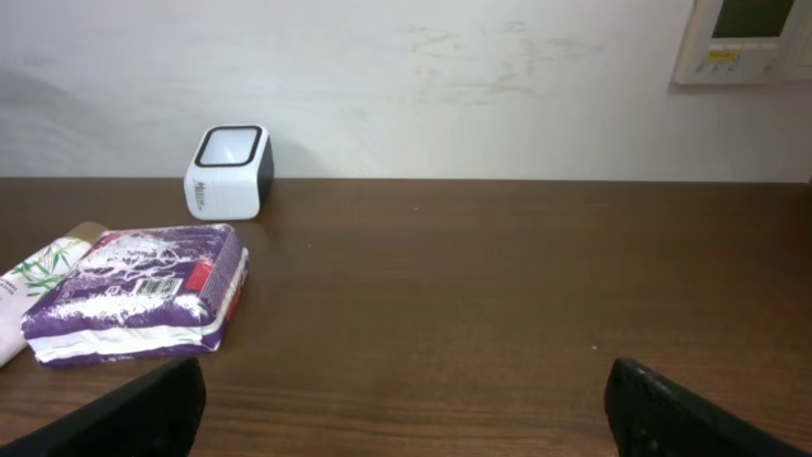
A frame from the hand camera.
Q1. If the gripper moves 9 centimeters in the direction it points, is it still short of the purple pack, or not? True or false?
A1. true

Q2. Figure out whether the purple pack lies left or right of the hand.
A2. left

